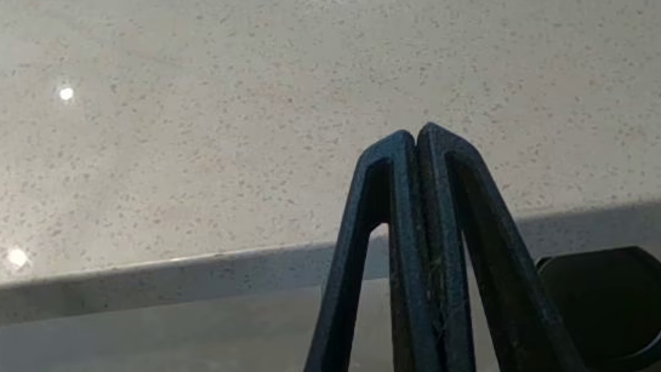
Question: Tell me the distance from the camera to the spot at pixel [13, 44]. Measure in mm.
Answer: It's about 545 millimeters away.

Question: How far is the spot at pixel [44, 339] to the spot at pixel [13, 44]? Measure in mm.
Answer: My estimate is 932 millimeters.

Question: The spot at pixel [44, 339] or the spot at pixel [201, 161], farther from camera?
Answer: The farther one is the spot at pixel [44, 339].

